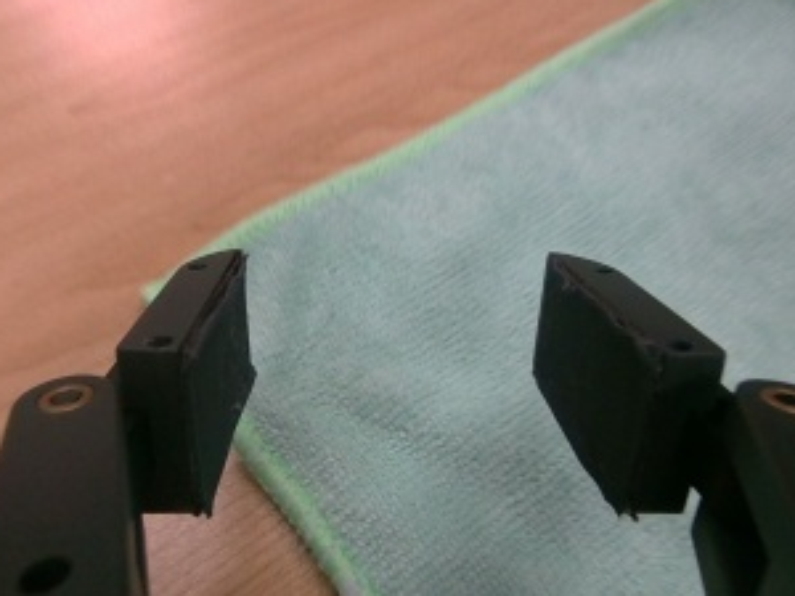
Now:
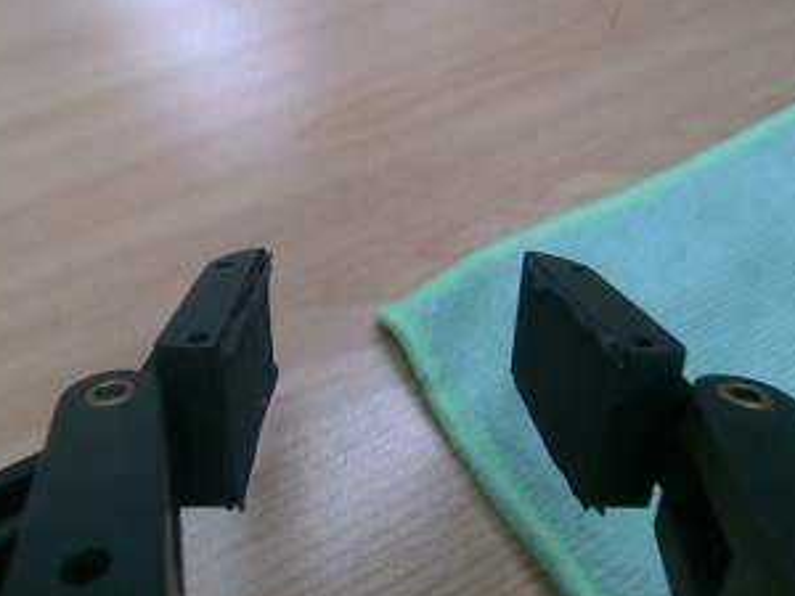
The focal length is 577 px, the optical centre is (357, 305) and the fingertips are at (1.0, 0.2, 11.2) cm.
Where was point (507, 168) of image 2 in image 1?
[290, 128]
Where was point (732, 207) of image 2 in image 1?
[495, 155]
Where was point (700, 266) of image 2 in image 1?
[460, 215]
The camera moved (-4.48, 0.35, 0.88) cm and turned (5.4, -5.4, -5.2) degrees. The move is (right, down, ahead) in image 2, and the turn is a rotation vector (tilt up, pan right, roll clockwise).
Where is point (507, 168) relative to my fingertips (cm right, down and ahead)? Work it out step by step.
In image 1: (290, 128)
Lens distortion: small
Without the rotation = (290, 128) rotated by (-5.4, 5.4, 5.2) degrees = (359, 184)
Disparity in x = 359 - 507 = -148 px
Pixels from centre = 359 - 357 = 2 px
Depth = (focal length * move right - pixels from centre * move ahead) / disparity = (577 * (-4.48) - 2 * 0.88) / (-148) = (-2584.96 - 1.76) / (-148) = -2586.72 / (-148) = 17.5 cm
Right of the camera = (x - centre x) * depth / focal length = (507 - 357) * 17.5 / 577 = 4.5 cm
Down from the camera = (y - centre y) * depth / focal length = (168 - 305) * 17.5 / 577 = -4.2 cm
Offset = (right, down, depth) - fingertips = (4.5, -4.2, 17.5) - (1.0, 0.2, 11.2) = (3.5, -4.4, 6.3) cm
Between the fingers? no
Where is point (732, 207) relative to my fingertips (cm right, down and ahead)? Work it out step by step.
In image 1: (495, 155)
Lens distortion: small
Without the rotation = (495, 155) rotated by (-5.4, 5.4, 5.2) degrees = (562, 224)
Disparity in x = 562 - 732 = -170 px
Pixels from centre = 562 - 357 = 205 px
Depth = (focal length * move right - pixels from centre * move ahead) / disparity = (577 * (-4.48) - 205 * 0.88) / (-170) = (-2584.96 - 180.4) / (-170) = -2765.36 / (-170) = 16.3 cm
Right of the camera = (x - centre x) * depth / focal length = (732 - 357) * 16.3 / 577 = 10.6 cm
Down from the camera = (y - centre y) * depth / focal length = (207 - 305) * 16.3 / 577 = -2.8 cm
Offset = (right, down, depth) - fingertips = (10.6, -2.8, 16.3) - (1.0, 0.2, 11.2) = (9.6, -3.0, 5.1) cm
Between the fingers? no
